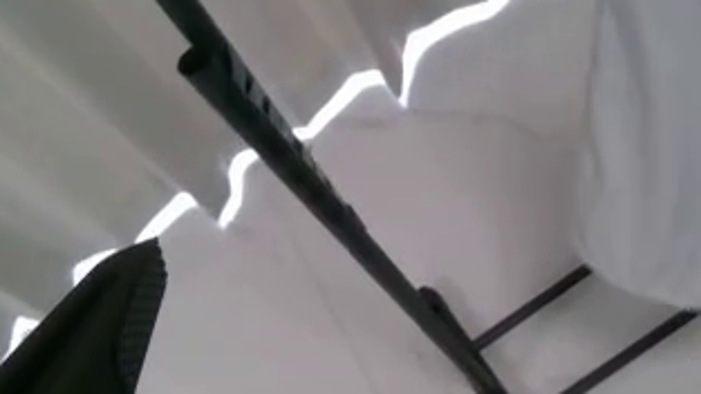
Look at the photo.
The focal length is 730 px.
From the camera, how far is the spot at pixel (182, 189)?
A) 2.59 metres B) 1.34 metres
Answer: B
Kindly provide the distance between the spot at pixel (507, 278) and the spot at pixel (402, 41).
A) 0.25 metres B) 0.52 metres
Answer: B
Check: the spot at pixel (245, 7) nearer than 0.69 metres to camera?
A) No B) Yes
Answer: A
